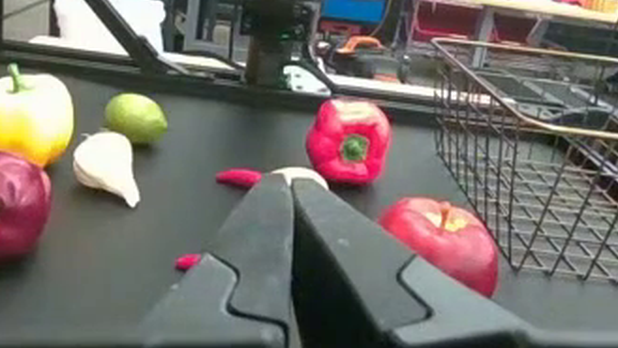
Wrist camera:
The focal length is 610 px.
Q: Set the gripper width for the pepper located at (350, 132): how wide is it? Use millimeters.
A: about 72 mm
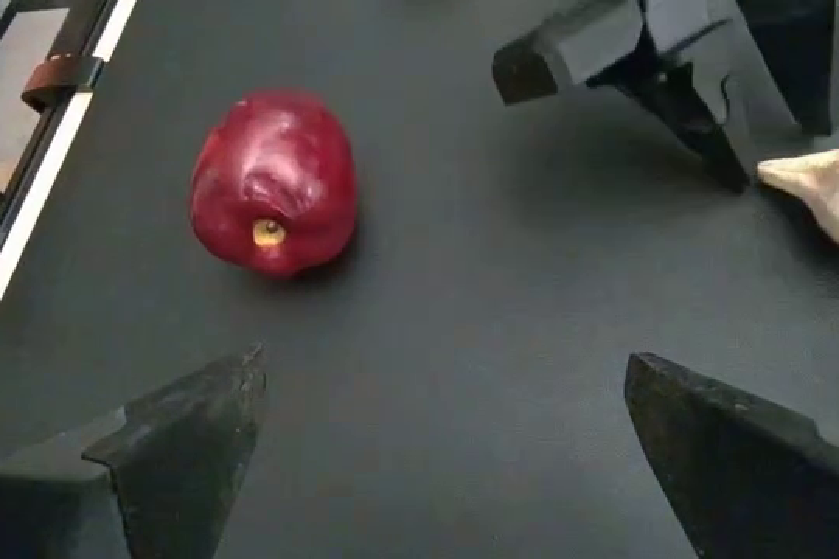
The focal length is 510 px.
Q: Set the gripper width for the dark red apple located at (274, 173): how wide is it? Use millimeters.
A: about 65 mm
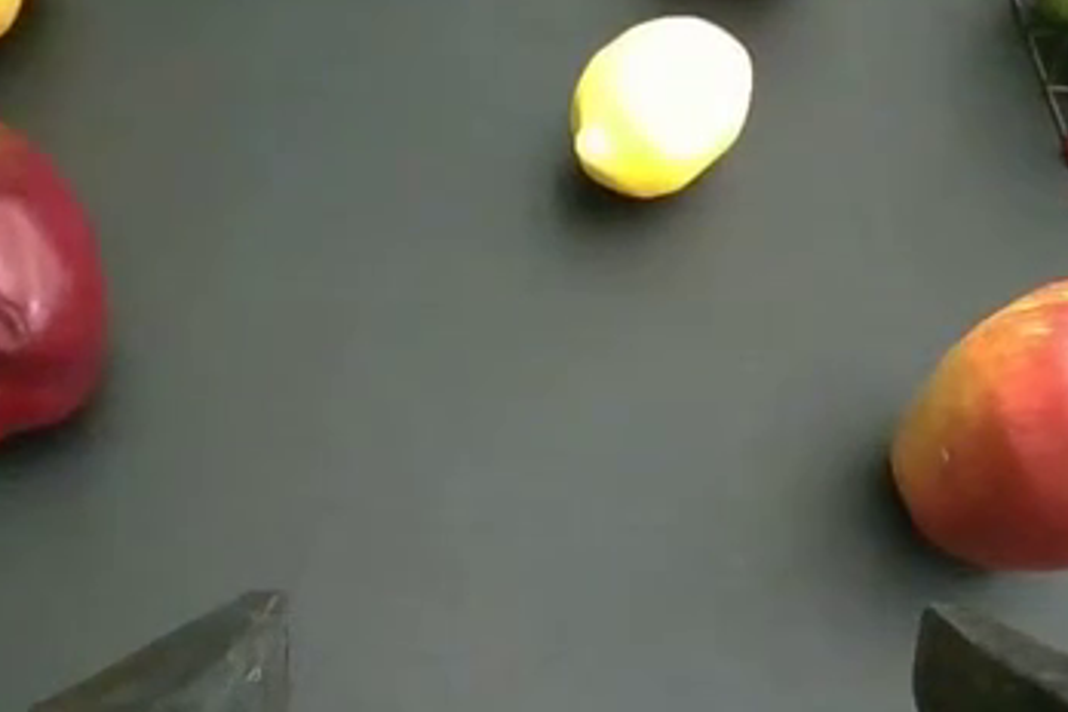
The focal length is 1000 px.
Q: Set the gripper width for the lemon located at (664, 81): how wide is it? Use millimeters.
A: about 65 mm
